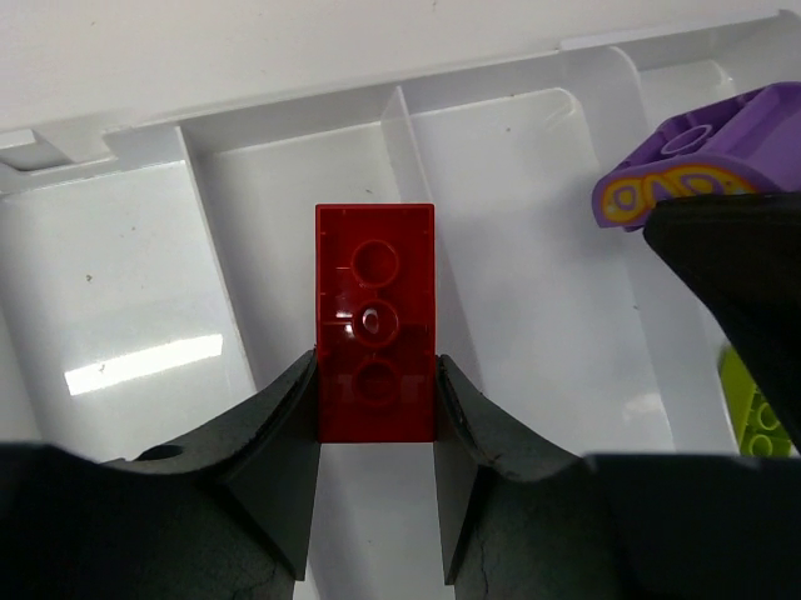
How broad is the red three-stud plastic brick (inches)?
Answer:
1.2 inches.
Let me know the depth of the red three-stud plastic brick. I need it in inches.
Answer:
5.0 inches.
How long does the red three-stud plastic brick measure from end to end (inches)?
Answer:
2.4 inches.
